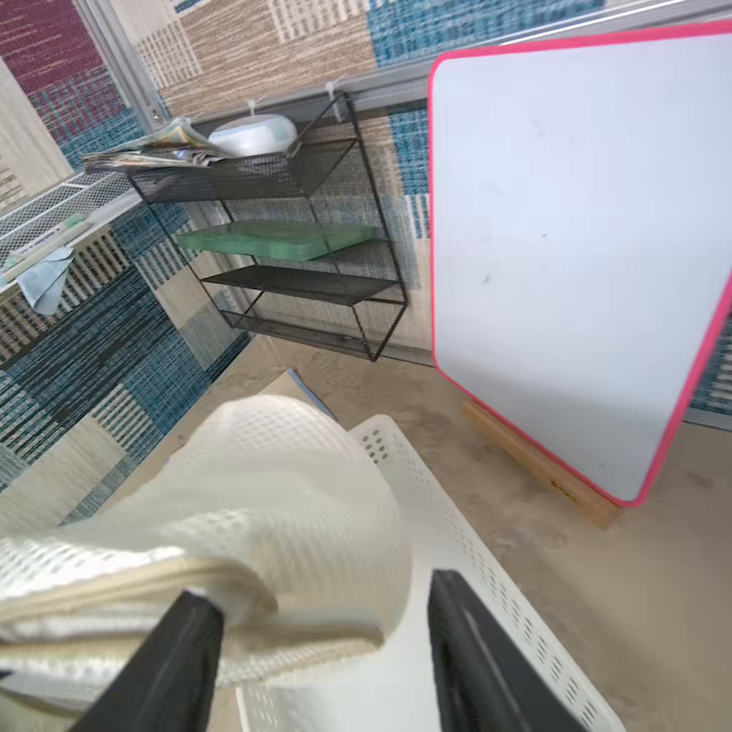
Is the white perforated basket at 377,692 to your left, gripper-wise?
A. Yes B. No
B. No
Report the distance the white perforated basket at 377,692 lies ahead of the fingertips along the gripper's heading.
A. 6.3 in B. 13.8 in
A. 6.3 in
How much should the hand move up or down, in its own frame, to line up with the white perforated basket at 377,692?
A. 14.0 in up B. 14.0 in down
B. 14.0 in down
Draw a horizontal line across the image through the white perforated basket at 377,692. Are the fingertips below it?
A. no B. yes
A. no
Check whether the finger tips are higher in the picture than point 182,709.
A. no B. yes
B. yes
